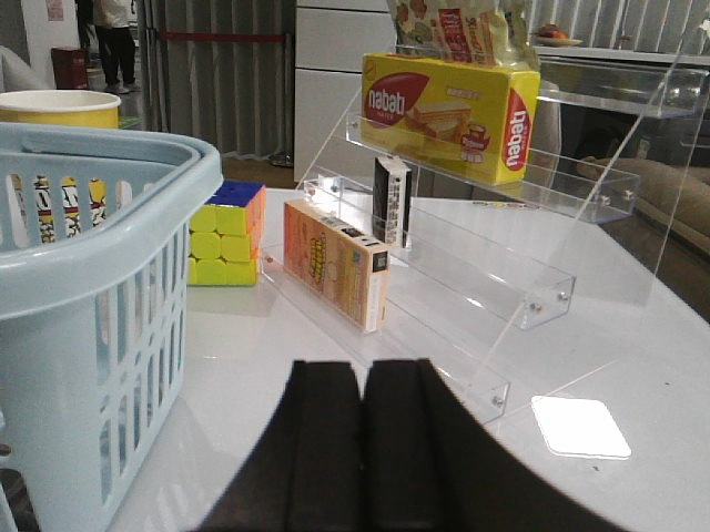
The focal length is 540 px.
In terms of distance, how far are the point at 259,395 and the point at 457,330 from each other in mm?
204

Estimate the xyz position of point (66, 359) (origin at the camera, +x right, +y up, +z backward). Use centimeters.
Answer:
(-11.5, -4.3, -22.1)

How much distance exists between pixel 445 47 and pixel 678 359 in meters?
0.361

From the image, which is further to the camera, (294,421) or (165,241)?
(165,241)

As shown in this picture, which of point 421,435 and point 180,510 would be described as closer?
point 421,435

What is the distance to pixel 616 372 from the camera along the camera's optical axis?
475mm

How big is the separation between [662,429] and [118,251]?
1.312 feet

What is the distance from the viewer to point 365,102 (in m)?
0.576

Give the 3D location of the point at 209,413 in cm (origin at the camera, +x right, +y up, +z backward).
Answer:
(-10.2, -11.5, -39.3)

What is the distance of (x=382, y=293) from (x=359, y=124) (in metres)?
0.203

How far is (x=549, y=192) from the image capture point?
1.461ft

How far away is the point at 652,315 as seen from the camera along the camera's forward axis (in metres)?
0.579

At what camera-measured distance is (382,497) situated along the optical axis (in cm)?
7.7

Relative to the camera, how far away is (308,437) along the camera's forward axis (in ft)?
0.287

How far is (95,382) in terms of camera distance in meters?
0.247

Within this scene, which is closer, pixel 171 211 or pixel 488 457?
pixel 488 457

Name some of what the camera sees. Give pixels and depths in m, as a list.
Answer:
- nabati box [449,111]: 0.479 m
- orange box [334,261]: 0.512 m

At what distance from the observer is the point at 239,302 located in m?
0.549
